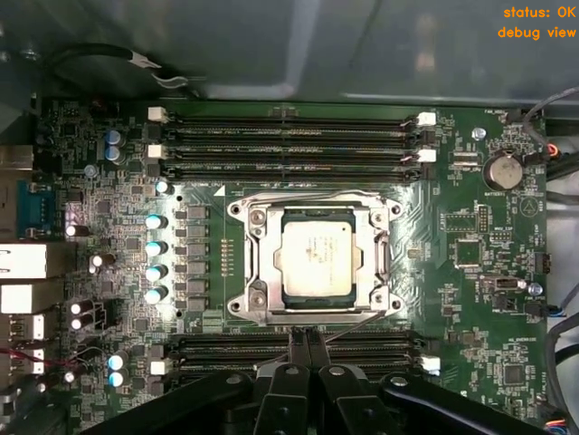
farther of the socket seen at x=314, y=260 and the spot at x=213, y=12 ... the socket seen at x=314, y=260
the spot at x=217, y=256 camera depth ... 21 cm
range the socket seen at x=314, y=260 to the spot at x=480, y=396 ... 13 cm
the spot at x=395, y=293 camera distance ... 21 cm
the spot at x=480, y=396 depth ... 22 cm
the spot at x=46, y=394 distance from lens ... 20 cm
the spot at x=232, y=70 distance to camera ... 18 cm
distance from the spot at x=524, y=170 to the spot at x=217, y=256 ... 20 cm
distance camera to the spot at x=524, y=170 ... 22 cm
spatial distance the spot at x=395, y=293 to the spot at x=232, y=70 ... 16 cm
